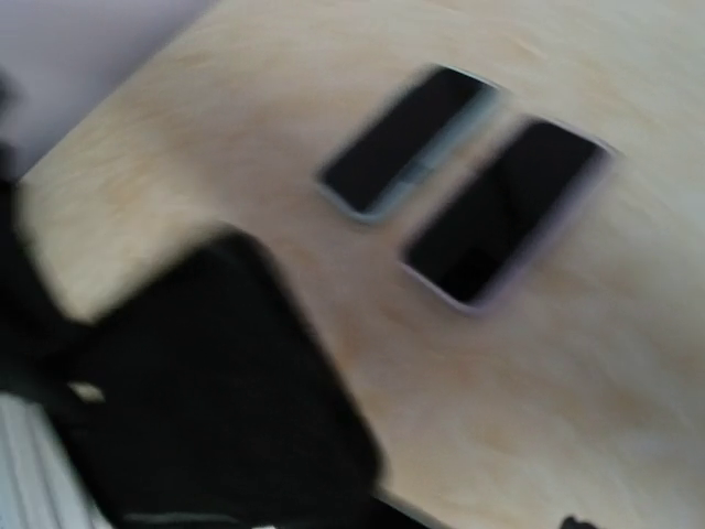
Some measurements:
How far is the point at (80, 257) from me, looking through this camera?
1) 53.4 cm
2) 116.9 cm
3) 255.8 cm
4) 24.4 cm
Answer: 1) 53.4 cm
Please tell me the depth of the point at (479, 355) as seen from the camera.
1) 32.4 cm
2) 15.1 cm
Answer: 1) 32.4 cm
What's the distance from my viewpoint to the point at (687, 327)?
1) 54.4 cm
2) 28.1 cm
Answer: 2) 28.1 cm
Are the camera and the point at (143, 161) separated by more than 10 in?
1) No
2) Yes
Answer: 2) Yes
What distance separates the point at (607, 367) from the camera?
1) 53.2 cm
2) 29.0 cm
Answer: 2) 29.0 cm
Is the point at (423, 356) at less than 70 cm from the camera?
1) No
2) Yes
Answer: 2) Yes
